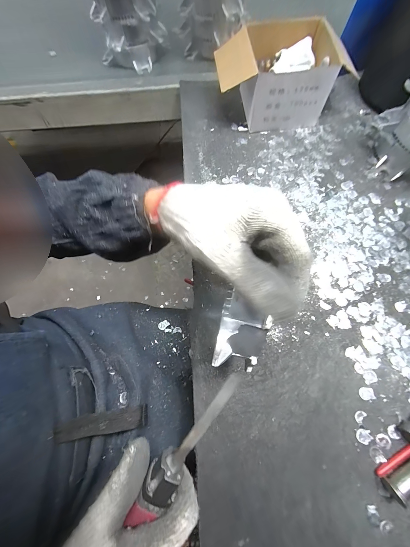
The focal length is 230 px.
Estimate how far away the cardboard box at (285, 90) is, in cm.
42.0
